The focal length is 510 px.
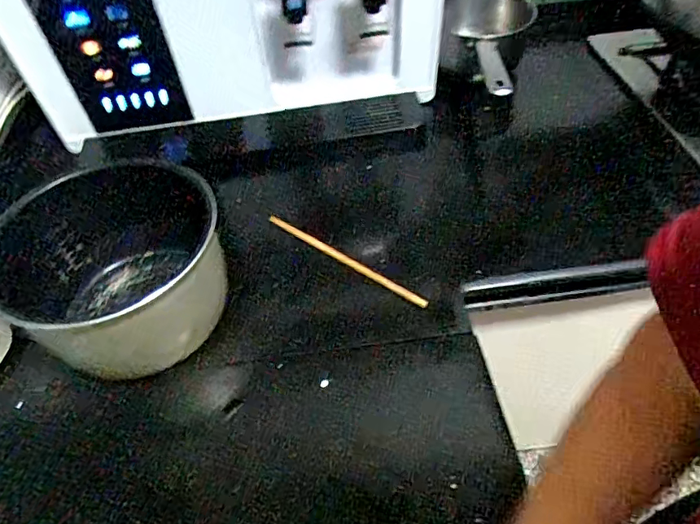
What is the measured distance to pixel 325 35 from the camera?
2.257ft

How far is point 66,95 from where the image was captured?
0.694 m

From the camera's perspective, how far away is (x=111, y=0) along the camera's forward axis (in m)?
0.617

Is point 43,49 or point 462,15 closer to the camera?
point 43,49

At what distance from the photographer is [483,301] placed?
0.610 meters

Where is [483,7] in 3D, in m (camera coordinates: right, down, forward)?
(0.239, -0.454, 0.904)

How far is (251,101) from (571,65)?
533 millimetres

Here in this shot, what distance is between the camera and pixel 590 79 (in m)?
0.838

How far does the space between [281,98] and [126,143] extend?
24.1 centimetres

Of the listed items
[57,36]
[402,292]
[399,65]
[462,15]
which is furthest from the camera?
[462,15]

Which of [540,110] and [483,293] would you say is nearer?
[483,293]

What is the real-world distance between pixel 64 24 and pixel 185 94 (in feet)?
0.542

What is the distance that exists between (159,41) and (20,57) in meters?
0.171

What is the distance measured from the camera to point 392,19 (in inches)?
26.28

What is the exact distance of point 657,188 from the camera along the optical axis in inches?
30.51

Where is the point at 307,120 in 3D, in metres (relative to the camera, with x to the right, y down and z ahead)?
(-0.066, -0.219, 0.784)

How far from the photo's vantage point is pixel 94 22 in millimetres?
635

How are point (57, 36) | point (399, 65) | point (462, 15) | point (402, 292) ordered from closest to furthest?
point (402, 292) < point (57, 36) < point (399, 65) < point (462, 15)

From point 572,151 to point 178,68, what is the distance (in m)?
0.595

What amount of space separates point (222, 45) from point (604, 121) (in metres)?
0.578

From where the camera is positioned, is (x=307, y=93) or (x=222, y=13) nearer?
(x=222, y=13)

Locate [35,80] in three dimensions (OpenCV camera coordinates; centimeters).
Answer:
(-41.6, -24.1, 67.0)

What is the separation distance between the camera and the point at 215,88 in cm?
73.4
